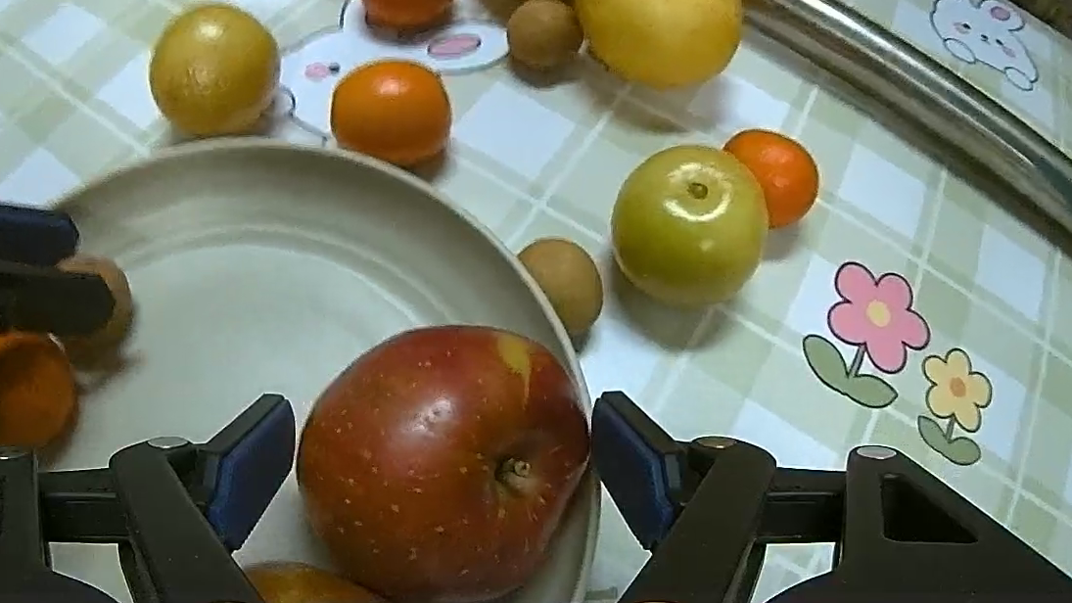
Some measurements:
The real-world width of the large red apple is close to 5.7 cm.
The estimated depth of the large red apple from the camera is 13.5 cm.
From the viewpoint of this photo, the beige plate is 22.3 cm away.
